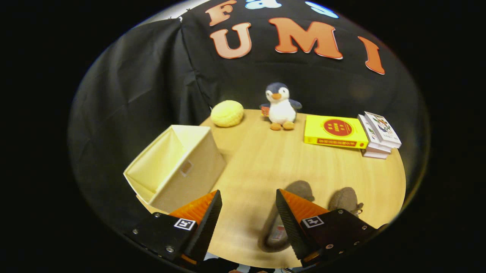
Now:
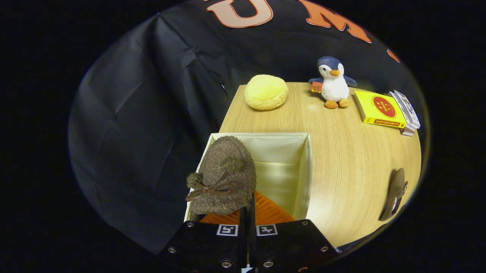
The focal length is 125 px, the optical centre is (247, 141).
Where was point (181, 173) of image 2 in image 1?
hidden
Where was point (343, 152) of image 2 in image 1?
[268, 161]
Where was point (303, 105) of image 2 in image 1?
[252, 127]
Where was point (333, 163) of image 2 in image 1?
[253, 168]
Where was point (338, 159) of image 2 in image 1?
[260, 166]
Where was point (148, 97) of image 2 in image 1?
[152, 101]
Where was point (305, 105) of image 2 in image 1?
[255, 126]
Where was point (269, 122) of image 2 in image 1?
[220, 135]
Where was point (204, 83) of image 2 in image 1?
[197, 102]
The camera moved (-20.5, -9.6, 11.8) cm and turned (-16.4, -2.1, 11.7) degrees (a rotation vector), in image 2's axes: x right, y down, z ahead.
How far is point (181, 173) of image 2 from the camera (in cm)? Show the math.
Same point in image 1: hidden, so can't triangulate
Estimated depth ≈ 77.2 cm
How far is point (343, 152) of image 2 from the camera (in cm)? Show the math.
Same point in image 1: (268, 161)
Lens distortion: too large to triangulate
Estimated depth ≈ 29.7 cm
